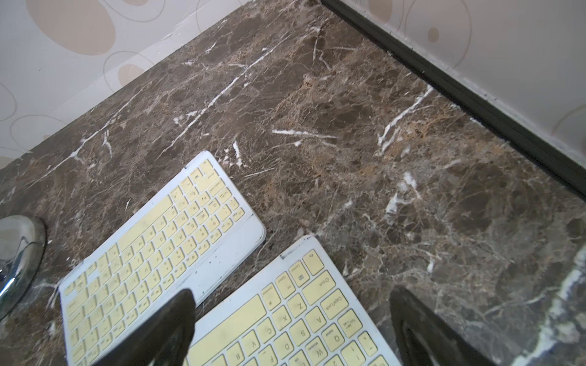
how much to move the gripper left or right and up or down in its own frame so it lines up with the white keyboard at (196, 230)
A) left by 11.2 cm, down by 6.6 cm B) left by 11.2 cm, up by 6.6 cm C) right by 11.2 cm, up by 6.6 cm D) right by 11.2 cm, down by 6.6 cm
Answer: A
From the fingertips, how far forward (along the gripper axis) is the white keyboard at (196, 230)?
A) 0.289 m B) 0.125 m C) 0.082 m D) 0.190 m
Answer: B
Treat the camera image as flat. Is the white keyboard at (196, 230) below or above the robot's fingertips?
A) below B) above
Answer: B
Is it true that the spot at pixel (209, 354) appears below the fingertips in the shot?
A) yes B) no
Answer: A
